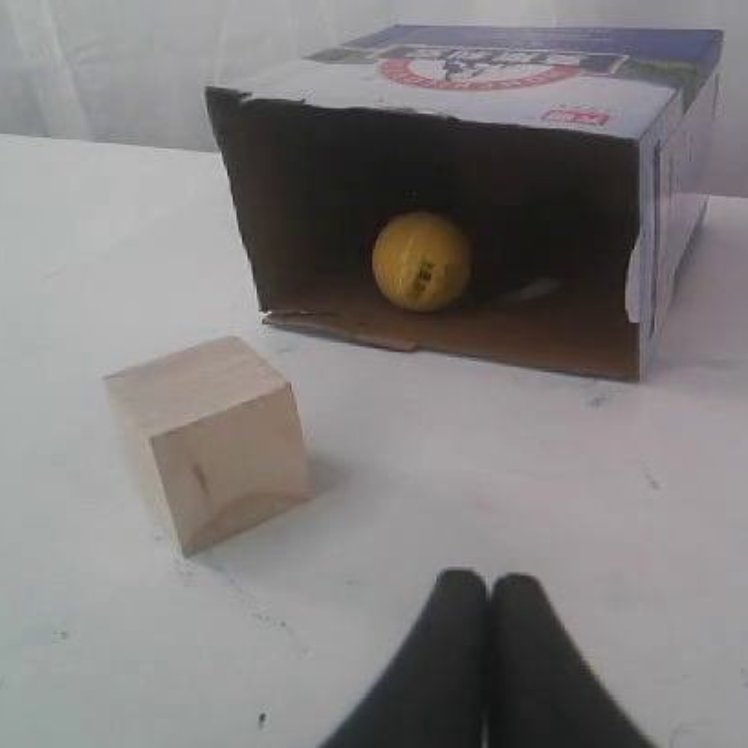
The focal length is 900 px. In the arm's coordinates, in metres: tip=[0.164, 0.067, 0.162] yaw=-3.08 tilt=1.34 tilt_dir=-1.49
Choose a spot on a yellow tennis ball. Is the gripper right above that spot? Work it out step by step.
Yellow tennis ball: pixel (420, 252)
Spot straight below the gripper: below the picture
Gap right in the picture ≈ -0.047 m
Gap up in the picture ≈ 0.406 m
Picture right, in the arm's axes = (cos(yaw), sin(yaw)) = (cos(-3.08), sin(-3.08)) = (-0.998, -0.062)
Picture up, in the arm's axes = (-sin(yaw), cos(yaw)) = (0.062, -0.998)
Move = gap right * picture right + gap up * picture up = -0.047 * (-0.998, -0.062) + 0.406 * (0.062, -0.998) = (0.072, -0.402) m
New position = tip + move = (0.164, 0.067) + (0.072, -0.402) = (0.236, -0.335) m
Distance to move = sqrt(0.072^2 + (-0.402)^2) = 0.408 m
Lined up (within 0.02 m)? 0.408 >= 0.02, so no
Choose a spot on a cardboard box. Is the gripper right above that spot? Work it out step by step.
Cardboard box: pixel (558, 138)
Spot straight below the gripper: below the picture
Gap right in the picture ≈ 0.033 m
Gap up in the picture ≈ 0.338 m
Picture right, in the arm's axes = (cos(yaw), sin(yaw)) = (cos(-3.08), sin(-3.08)) = (-0.998, -0.062)
Picture up, in the arm's axes = (-sin(yaw), cos(yaw)) = (0.062, -0.998)
Move = gap right * picture right + gap up * picture up = 0.033 * (-0.998, -0.062) + 0.338 * (0.062, -0.998) = (-0.012, -0.339) m
New position = tip + move = (0.164, 0.067) + (-0.012, -0.339) = (0.152, -0.272) m
Distance to move = sqrt((-0.012)^2 + (-0.339)^2) = 0.339 m
Lined up (within 0.02 m)? 0.339 >= 0.02, so no
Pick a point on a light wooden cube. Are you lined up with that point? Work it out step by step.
Light wooden cube: pixel (208, 422)
Spot straight below the gripper: below the picture
Gap right in the picture ≈ -0.119 m
Gap up in the picture ≈ 0.215 m
Picture right, in the arm's axes = (cos(yaw), sin(yaw)) = (cos(-3.08), sin(-3.08)) = (-0.998, -0.062)
Picture up, in the arm's axes = (-sin(yaw), cos(yaw)) = (0.062, -0.998)
Move = gap right * picture right + gap up * picture up = -0.119 * (-0.998, -0.062) + 0.215 * (0.062, -0.998) = (0.132, -0.207) m
New position = tip + move = (0.164, 0.067) + (0.132, -0.207) = (0.296, -0.140) m
Distance to move = sqrt(0.132^2 + (-0.207)^2) = 0.246 m
Lined up (within 0.02 m)? 0.246 >= 0.02, so no
